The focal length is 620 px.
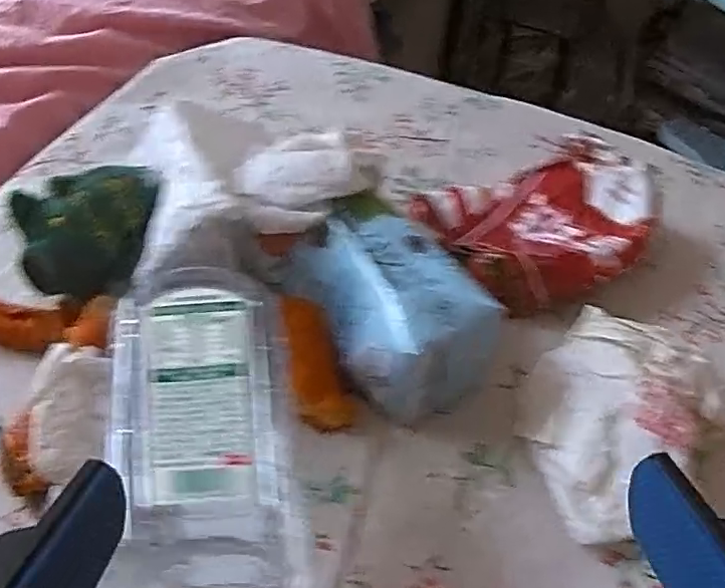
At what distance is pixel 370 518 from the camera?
7.80 inches

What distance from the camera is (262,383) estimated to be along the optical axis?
0.170 m

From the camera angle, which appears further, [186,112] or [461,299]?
[186,112]

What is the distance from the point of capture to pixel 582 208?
0.299m

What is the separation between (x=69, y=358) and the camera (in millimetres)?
196

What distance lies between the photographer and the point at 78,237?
228 millimetres

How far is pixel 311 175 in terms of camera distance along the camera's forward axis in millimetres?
251

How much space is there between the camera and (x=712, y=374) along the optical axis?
0.727ft

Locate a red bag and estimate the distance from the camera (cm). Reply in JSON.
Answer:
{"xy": [534, 232], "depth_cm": 30.3}

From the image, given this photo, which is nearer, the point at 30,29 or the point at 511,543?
the point at 511,543

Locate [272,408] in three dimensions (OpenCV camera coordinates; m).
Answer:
(-0.025, 0.031, 0.166)

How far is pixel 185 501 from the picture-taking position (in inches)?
5.45

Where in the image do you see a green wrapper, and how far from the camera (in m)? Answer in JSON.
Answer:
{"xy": [83, 221], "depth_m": 0.230}

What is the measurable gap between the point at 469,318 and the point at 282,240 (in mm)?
83

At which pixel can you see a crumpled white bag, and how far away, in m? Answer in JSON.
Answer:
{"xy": [627, 422], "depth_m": 0.204}

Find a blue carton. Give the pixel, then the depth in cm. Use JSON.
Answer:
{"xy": [404, 311], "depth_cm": 21.1}

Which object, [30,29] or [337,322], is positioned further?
[30,29]

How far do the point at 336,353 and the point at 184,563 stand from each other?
3.79 inches

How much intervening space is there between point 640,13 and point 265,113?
125.7 cm

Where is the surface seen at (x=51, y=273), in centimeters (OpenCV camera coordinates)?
(-12.6, -0.8, 22.8)

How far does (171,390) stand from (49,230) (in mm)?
109

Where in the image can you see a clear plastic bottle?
(203,411)
